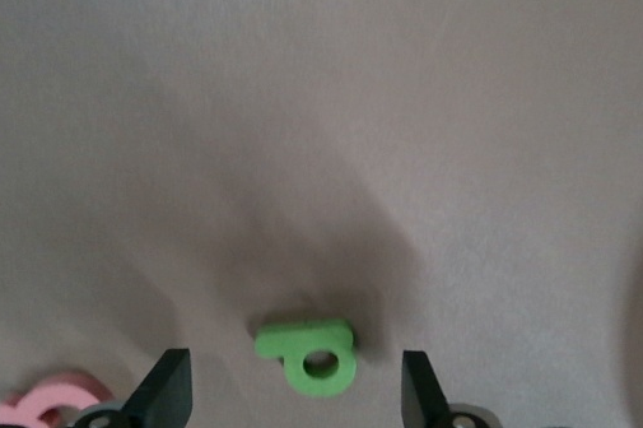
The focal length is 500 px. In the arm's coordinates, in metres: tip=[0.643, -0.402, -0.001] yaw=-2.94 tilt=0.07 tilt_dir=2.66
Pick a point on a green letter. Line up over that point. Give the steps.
Green letter: pixel (311, 353)
Where the gripper would land: (295, 388)
Error right in the picture ≈ 0.005 m
Error up in the picture ≈ 0.011 m
Picture right, in the arm's axes = (cos(yaw), sin(yaw)) = (cos(-2.94), sin(-2.94)) = (-0.980, -0.200)
Picture up, in the arm's axes = (-sin(yaw), cos(yaw)) = (0.200, -0.980)
Move = error right × picture right + error up × picture up = 0.005 × (-0.980, -0.200) + 0.011 × (0.200, -0.980) = (-0.003, -0.012) m
Goal = tip + move = (0.643, -0.402) + (-0.003, -0.012) = (0.640, -0.414) m
Length of the move = √((-0.003)² + (-0.012)²) = 0.012 m
Already lined up (within 0.02 m)? 0.012 < 0.02, so yes
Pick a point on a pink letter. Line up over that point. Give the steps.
Pink letter: pixel (49, 399)
Where the gripper would land: (295, 388)
Error right in the picture ≈ -0.081 m
Error up in the picture ≈ 0.000 m
Picture right, in the arm's axes = (cos(yaw), sin(yaw)) = (cos(-2.94), sin(-2.94)) = (-0.980, -0.200)
Picture up, in the arm's axes = (-sin(yaw), cos(yaw)) = (0.200, -0.980)
Move = error right × picture right + error up × picture up = -0.081 × (-0.980, -0.200) + 0.000 × (0.200, -0.980) = (0.079, 0.016) m
Goal = tip + move = (0.643, -0.402) + (0.079, 0.016) = (0.722, -0.386) m
Length of the move = √(0.079² + 0.016²) = 0.081 m
Already lined up (within 0.02 m)? 0.081 ≥ 0.02, so no
